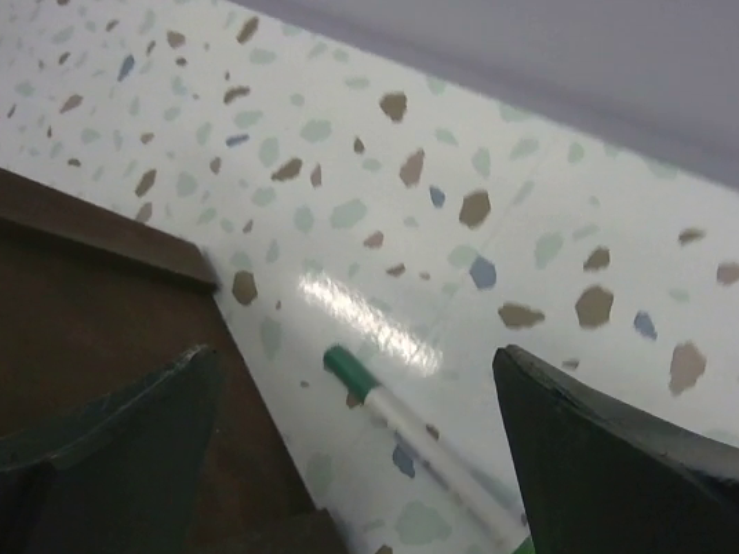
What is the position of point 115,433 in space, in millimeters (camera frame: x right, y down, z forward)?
(-41, 25, 86)

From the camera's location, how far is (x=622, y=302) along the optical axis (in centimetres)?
22.6

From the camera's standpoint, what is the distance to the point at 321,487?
9.83 inches

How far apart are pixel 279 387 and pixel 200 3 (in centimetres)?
27.8

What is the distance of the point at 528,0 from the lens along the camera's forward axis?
0.736 feet

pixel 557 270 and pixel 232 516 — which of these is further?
pixel 557 270

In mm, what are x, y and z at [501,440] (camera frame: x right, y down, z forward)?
(56, 69, 228)

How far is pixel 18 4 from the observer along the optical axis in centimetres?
46.6

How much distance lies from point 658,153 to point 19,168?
16.64 inches

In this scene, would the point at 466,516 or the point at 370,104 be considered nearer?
the point at 466,516

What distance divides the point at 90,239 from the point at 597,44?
8.74 inches

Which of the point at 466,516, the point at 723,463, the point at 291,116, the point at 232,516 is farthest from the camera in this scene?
the point at 291,116

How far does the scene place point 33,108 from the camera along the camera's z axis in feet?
1.366

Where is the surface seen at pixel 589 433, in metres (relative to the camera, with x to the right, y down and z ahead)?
(0.036, 0.026, 0.088)

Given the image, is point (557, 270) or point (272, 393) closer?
point (557, 270)

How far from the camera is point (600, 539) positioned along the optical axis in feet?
0.276

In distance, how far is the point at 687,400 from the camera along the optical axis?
0.681 ft

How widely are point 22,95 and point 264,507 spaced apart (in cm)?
39.4

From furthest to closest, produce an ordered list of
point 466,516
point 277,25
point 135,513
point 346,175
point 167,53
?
1. point 167,53
2. point 277,25
3. point 346,175
4. point 466,516
5. point 135,513

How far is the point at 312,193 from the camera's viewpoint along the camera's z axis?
298 millimetres

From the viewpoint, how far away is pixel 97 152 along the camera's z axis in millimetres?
374

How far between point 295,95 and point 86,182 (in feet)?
0.537

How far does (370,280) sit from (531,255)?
7.8cm
